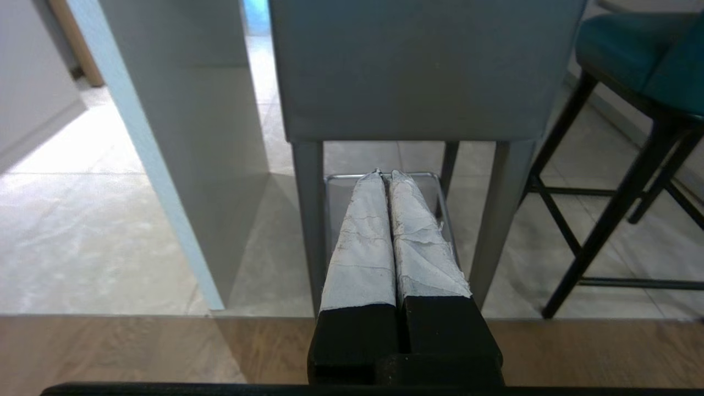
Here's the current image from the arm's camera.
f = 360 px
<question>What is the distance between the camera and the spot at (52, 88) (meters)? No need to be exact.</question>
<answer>1.6</answer>
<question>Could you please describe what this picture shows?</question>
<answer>A gripper with two pale, wrapped fingers points toward a grey seat with legs, with a teal-seated stool on the right and a pale panel on the left, over a light tiled floor.</answer>
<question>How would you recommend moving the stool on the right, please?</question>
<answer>Hold it firmly by its frame and lift it rather than dragging it, so that it doesn't tip or scratch the floor.</answer>
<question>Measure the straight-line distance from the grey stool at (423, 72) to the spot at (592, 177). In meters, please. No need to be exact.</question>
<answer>1.2</answer>
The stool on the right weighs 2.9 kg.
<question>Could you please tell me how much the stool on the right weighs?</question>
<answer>It weighs 2.9 kg.</answer>
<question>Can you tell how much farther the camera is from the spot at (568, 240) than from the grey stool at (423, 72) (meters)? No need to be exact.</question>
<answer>0.4</answer>
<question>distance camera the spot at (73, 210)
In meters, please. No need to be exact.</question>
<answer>1.2</answer>
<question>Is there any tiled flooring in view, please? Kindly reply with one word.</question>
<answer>Yes</answer>
